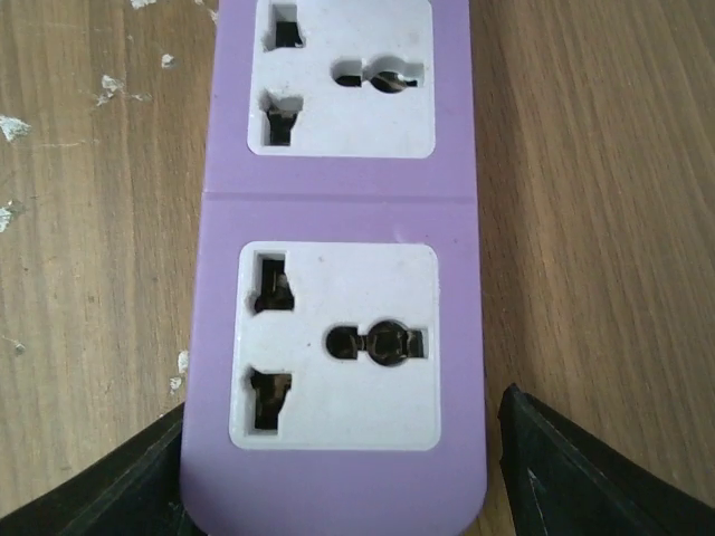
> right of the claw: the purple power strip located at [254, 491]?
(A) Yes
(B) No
(B)
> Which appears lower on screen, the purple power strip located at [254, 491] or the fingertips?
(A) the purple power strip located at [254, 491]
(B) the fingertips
(A)
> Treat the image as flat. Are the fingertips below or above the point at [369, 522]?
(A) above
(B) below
(A)
